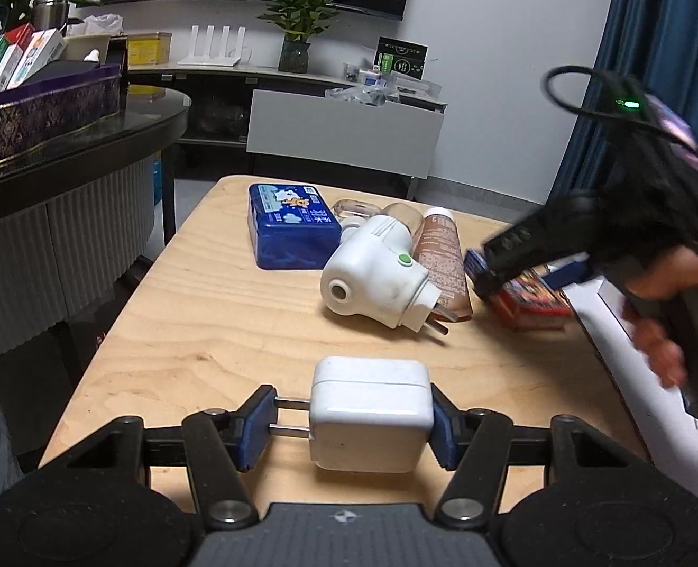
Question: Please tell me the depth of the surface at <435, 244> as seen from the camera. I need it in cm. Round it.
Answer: That's 30 cm.

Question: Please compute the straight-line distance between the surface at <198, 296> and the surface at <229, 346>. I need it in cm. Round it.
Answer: Looks like 5 cm.

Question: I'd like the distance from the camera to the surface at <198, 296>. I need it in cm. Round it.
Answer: That's 23 cm.

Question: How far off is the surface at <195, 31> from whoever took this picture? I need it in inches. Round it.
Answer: The depth is 49 in.

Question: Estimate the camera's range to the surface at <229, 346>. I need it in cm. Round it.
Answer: Depth: 20 cm.

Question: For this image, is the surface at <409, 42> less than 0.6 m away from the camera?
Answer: no

